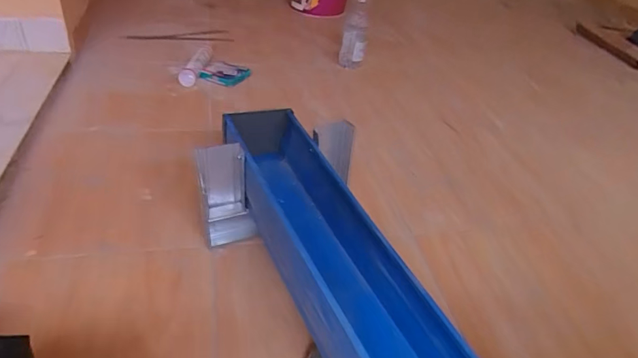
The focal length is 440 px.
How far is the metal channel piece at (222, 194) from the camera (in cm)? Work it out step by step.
Edges: (218, 144), (234, 242)
Real span ≈ 17.7 cm
Span in the image = sqrt((234 - 218)^2 + (242 - 144)^2) = 99 px
Distance from the camera = focal length * real span / span in the image = 440 * 17.7 / 99 = 78.7 cm
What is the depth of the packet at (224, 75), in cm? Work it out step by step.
Edges: (203, 68), (247, 78)
Real span ≈ 13.9 cm
Span in the image = sqrt((247 - 203)^2 + (78 - 68)^2) = 45 px
Distance from the camera = focal length * real span / span in the image = 440 * 13.9 / 45 = 135.9 cm
